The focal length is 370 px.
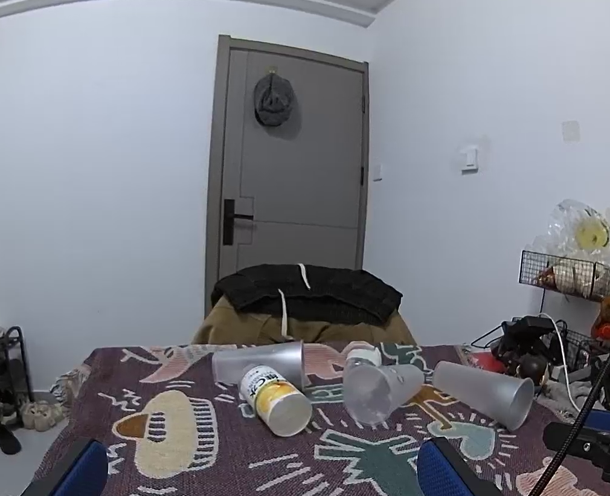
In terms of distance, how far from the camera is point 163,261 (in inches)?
69.99

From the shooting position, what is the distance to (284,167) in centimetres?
195.2

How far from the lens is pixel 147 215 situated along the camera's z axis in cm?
173.5

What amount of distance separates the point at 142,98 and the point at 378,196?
1.34m

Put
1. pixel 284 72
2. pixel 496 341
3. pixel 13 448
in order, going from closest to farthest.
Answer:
pixel 496 341
pixel 13 448
pixel 284 72

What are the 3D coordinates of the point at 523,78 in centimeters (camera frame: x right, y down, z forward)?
(76.4, -63.4, 104.2)

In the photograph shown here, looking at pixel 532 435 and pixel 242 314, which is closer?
pixel 532 435

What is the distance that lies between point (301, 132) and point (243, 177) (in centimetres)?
41.7

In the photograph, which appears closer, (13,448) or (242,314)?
(242,314)

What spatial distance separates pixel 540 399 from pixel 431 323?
37.83 inches

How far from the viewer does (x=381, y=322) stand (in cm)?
90.6

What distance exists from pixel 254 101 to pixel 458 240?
122.1 cm

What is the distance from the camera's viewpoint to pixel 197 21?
174.6cm

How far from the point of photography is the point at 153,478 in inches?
12.26

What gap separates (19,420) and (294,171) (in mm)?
1939

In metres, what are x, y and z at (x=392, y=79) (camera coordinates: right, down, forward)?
(0.487, -0.932, 1.845)

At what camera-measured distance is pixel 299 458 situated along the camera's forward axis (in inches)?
15.22

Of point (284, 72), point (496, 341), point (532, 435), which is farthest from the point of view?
point (284, 72)

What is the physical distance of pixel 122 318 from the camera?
171.3cm

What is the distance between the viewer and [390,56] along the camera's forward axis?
73.15 inches

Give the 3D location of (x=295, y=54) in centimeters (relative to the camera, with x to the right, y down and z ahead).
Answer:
(-2.4, -112.1, 192.7)

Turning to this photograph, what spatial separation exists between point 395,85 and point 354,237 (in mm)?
900

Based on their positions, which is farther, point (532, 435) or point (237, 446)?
point (532, 435)
